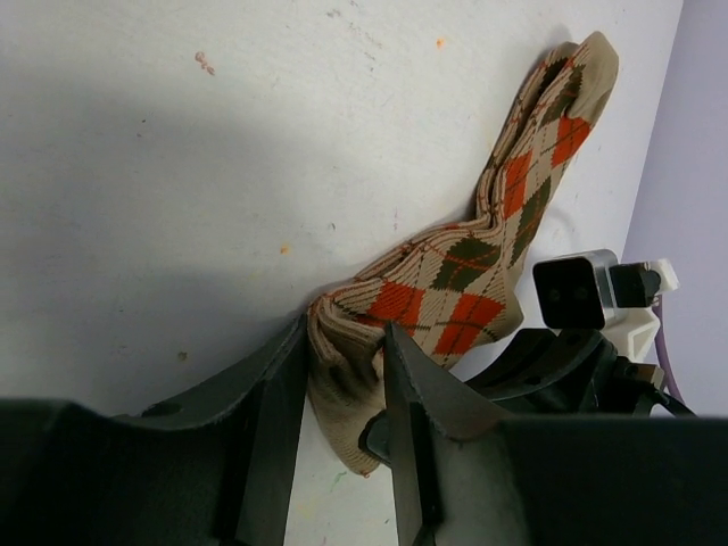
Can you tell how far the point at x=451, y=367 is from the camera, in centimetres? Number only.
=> 22.8
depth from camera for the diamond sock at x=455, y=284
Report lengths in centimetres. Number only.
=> 20.9
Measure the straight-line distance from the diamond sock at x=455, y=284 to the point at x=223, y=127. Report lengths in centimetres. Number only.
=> 13.0
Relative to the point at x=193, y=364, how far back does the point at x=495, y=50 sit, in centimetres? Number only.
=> 8.9
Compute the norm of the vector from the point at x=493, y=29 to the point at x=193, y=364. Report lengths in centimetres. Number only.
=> 19.7
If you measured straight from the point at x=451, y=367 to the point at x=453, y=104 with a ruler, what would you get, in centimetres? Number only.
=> 12.7
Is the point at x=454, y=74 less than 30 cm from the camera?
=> yep
